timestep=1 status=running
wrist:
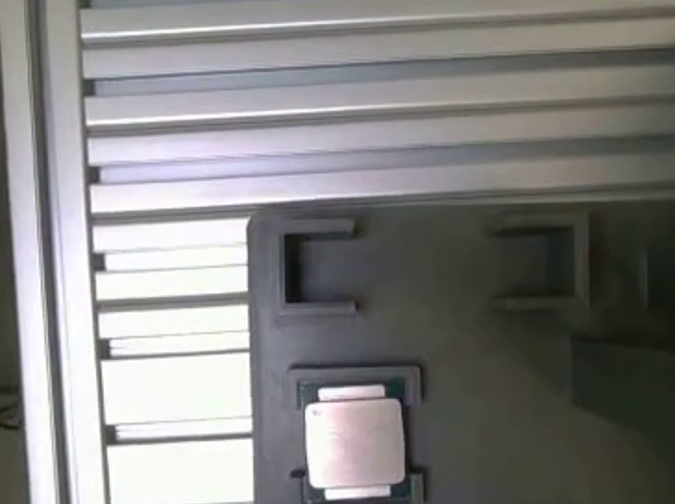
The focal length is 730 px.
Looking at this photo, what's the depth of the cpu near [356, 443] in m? 0.30 m.
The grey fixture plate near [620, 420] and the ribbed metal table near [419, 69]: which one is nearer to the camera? The grey fixture plate.
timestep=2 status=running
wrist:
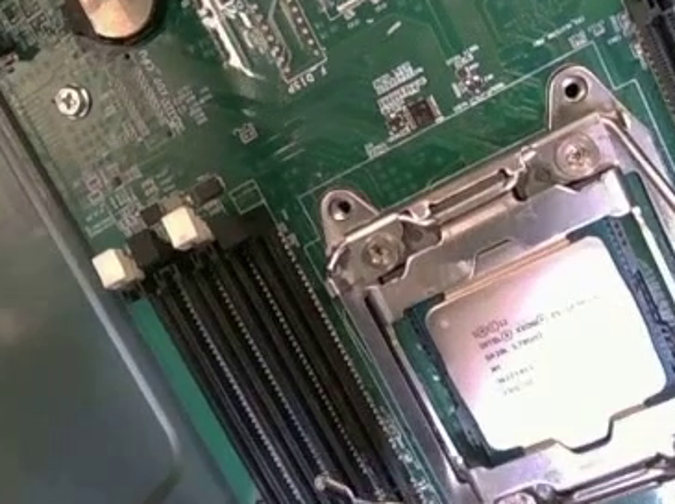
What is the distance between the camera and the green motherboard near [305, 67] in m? 0.16 m.
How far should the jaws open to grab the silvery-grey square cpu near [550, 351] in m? 0.04 m.
